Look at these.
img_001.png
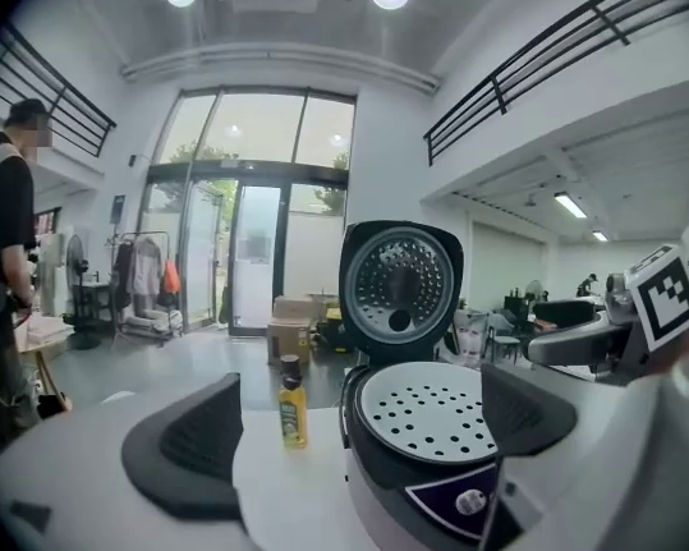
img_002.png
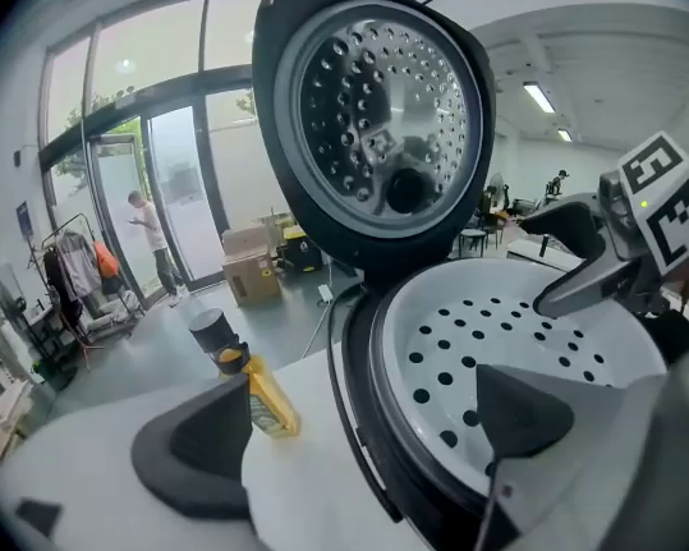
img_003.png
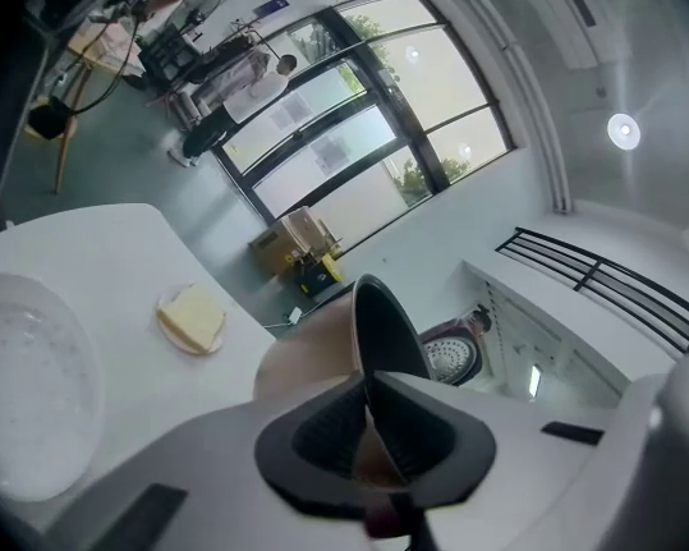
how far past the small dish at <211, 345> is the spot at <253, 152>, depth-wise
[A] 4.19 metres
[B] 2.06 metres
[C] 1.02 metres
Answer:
B
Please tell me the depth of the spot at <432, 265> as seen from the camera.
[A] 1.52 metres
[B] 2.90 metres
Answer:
B
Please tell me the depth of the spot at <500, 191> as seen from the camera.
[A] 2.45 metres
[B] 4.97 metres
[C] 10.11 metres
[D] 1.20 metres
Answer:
A
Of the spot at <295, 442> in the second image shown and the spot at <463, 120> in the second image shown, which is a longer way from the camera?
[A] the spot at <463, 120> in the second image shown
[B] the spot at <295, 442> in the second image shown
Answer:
B
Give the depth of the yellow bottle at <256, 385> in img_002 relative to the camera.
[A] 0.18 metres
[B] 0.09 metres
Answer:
A
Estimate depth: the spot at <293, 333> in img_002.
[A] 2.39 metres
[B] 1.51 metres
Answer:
B
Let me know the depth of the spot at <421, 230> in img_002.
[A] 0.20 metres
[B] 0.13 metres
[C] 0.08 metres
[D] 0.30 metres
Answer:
A
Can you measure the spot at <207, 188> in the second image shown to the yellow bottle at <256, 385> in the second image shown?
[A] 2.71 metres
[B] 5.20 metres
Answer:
A
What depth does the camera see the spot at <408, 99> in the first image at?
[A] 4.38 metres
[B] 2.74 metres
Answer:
B
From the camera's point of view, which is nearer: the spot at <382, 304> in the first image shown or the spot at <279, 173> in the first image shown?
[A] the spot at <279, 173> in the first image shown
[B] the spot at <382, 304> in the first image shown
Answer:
B
